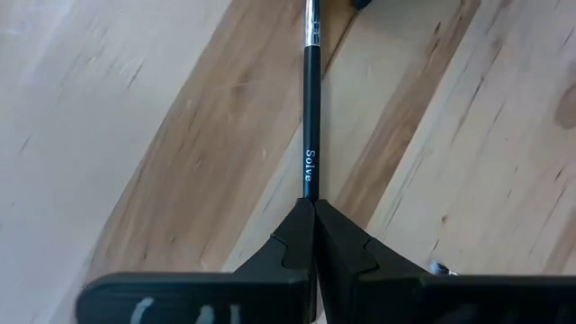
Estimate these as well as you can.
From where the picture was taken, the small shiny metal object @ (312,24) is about 4.3 in away.
